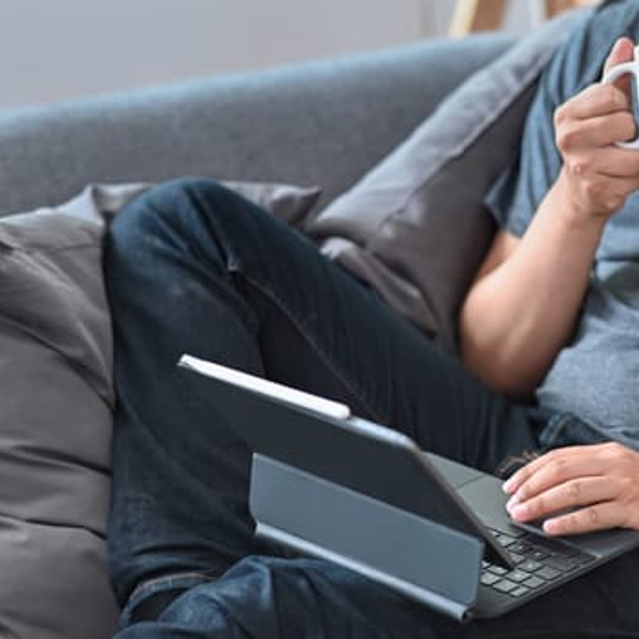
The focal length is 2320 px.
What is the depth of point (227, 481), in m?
1.927
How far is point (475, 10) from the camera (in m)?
3.019
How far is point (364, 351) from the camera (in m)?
2.065
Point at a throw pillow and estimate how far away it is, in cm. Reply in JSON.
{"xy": [439, 192], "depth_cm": 230.0}
